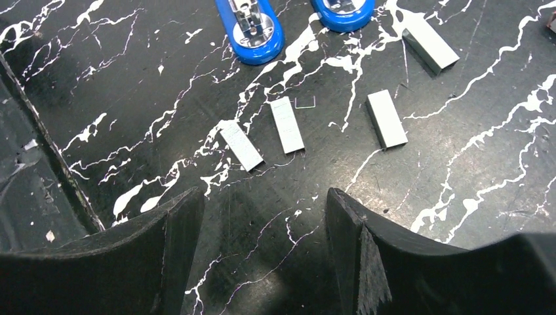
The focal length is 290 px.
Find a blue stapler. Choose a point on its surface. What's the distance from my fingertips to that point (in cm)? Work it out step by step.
Where the fingertips would meet: pixel (263, 194), depth ~ 14.9 cm
Blue stapler: pixel (252, 24), depth ~ 17.9 cm
Ahead = object depth - fingertip depth = 17.9 - 14.9 = 3.0 cm
Right of the fingertips ~ -0.9 cm
Down from the fingertips ~ -10.4 cm
Distance = sqrt(ahead**2 + right**2 + down**2) = sqrt(3.0**2 + (-0.9)**2 + (-10.4)**2) = 10.9 cm
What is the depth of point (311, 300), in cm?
15.4
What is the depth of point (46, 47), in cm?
23.7
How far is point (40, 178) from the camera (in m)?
0.208
